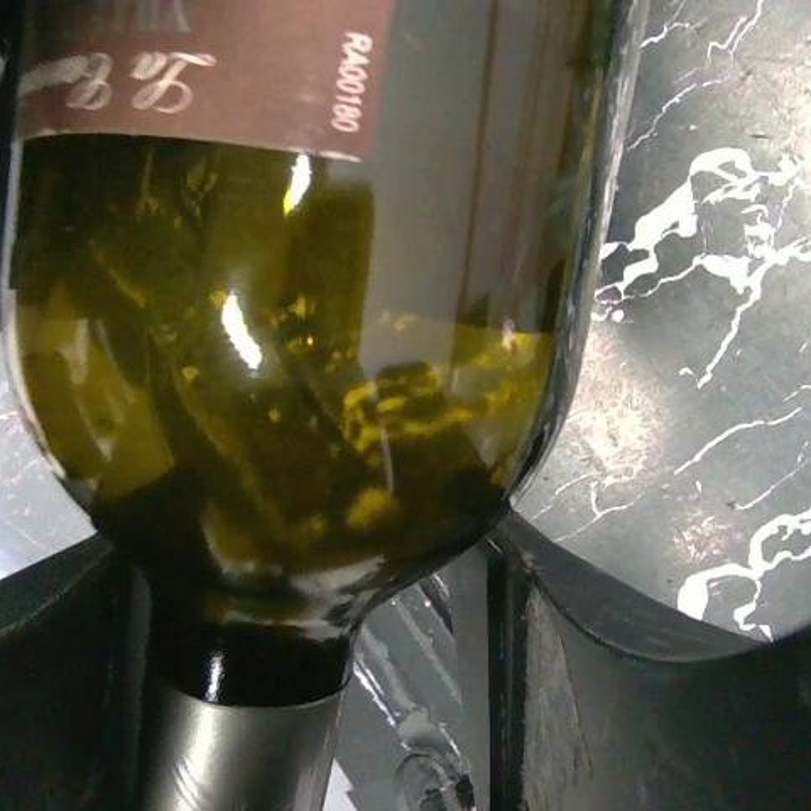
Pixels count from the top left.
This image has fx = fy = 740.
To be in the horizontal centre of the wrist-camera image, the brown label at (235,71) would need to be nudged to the right.
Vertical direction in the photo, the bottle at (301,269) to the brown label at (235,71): up.
